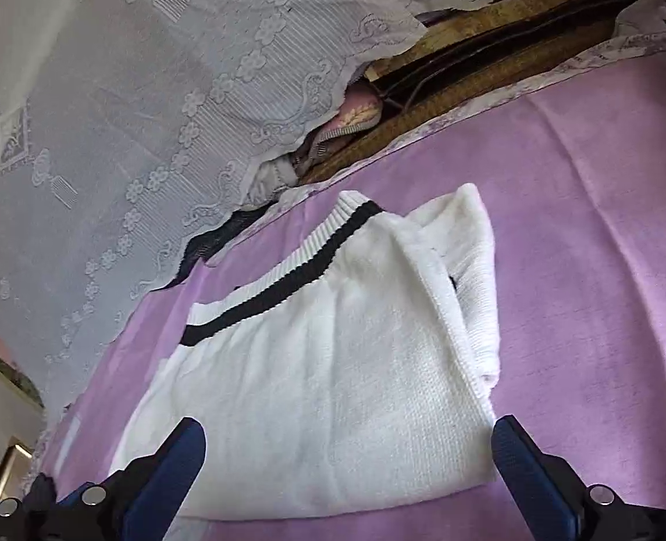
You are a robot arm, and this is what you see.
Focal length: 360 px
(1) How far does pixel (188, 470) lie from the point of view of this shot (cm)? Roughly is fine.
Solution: Around 9 cm
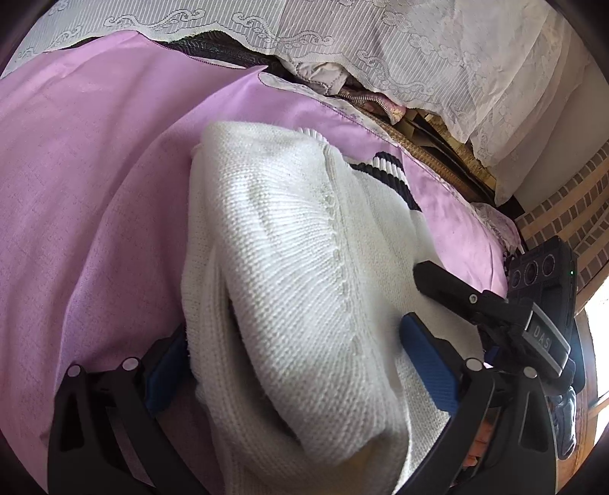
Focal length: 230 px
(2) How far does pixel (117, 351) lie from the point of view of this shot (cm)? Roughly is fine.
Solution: Around 7 cm
